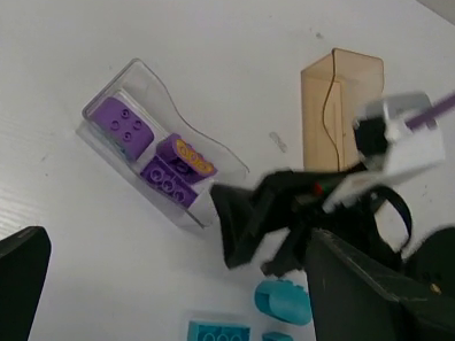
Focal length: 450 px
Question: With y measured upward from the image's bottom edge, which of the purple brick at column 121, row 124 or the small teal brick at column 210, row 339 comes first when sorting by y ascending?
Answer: The small teal brick.

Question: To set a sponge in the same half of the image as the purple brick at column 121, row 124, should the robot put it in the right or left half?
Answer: Left.

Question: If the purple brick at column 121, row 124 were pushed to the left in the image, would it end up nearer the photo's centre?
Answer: No.

